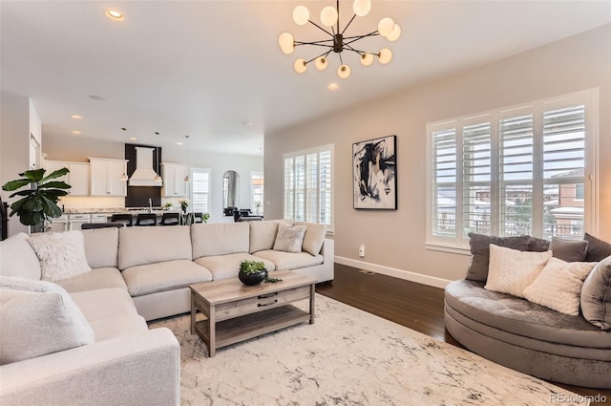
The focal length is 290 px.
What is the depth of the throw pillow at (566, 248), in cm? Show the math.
Edges: (548, 247), (586, 252)
Actual size ≈ 31.8 cm
Apparent size = √((586 - 548)² + (252 - 247)²) = 38 px
Distance = focal length · actual size / apparent size = 290 · 31.8 / 38 = 242.7 cm
